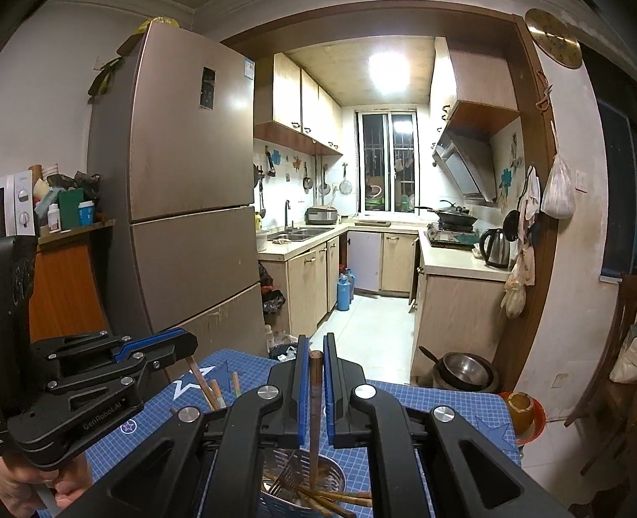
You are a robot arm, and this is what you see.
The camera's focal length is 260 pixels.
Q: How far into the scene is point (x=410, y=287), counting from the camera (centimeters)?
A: 270.8 cm from the camera.
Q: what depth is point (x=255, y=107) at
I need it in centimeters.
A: Approximately 155.1 cm.
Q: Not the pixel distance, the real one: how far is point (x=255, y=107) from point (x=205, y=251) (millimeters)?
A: Around 1261 mm.
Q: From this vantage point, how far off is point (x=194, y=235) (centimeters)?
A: The depth is 78.7 cm.
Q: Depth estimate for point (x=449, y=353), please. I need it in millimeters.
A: 1227 mm from the camera.
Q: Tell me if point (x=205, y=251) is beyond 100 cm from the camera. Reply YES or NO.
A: NO.
